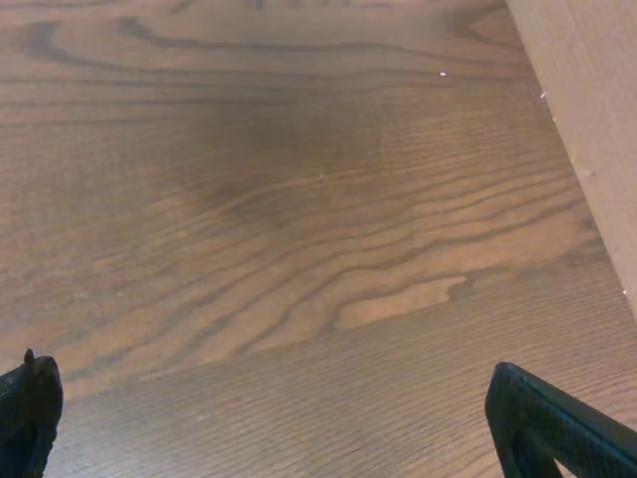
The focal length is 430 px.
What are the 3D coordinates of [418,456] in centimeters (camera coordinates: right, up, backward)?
(7.3, -16.0, -32.6)

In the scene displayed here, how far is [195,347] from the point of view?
0.970ft

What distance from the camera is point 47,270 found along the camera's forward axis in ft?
0.910

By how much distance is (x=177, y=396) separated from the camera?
0.284 metres

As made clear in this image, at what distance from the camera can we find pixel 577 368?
386mm

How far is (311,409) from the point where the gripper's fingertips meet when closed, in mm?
233

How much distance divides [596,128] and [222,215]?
349 millimetres

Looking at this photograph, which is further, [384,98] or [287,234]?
[384,98]

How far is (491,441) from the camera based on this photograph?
1.136 ft

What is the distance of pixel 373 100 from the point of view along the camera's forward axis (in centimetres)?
39.2

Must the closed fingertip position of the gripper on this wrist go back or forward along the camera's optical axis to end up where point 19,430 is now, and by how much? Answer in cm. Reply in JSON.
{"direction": "back", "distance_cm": 1.9}

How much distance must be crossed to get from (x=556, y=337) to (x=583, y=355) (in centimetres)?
2.8

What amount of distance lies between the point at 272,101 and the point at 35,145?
187 millimetres

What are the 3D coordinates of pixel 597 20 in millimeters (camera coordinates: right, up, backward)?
(243, 191, -401)

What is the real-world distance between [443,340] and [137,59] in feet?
1.099

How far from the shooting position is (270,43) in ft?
1.227

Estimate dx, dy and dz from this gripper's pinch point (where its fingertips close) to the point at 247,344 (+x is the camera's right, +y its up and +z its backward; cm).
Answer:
(-4.1, -4.2, -21.3)

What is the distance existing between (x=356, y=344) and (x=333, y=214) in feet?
0.339

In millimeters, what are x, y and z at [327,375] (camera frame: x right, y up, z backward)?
(5, -100, -319)

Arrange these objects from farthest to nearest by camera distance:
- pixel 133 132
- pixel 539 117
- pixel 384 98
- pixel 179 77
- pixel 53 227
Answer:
pixel 539 117, pixel 384 98, pixel 179 77, pixel 133 132, pixel 53 227

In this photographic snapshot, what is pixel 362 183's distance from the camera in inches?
14.47

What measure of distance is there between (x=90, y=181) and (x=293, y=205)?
6.07 inches

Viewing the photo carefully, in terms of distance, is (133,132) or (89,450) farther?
(133,132)

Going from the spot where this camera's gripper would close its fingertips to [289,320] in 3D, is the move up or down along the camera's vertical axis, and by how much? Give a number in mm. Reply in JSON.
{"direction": "down", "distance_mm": 26}

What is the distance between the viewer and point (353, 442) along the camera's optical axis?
1.028 ft

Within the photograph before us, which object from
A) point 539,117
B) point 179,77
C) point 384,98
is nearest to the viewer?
point 179,77

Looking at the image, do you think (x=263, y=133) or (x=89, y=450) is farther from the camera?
(x=263, y=133)
